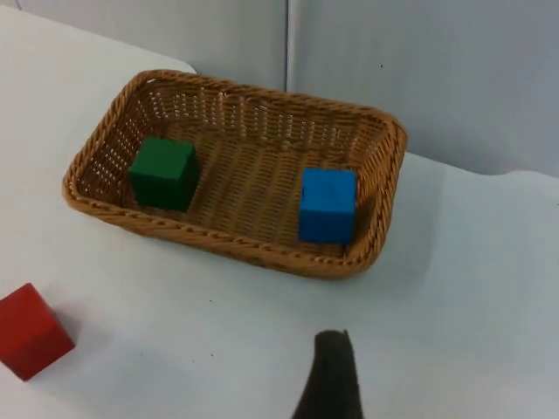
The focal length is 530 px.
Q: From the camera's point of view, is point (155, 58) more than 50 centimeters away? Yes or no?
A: yes
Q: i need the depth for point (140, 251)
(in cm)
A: About 51.8 centimeters from the camera.
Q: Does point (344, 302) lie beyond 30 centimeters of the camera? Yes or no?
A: yes
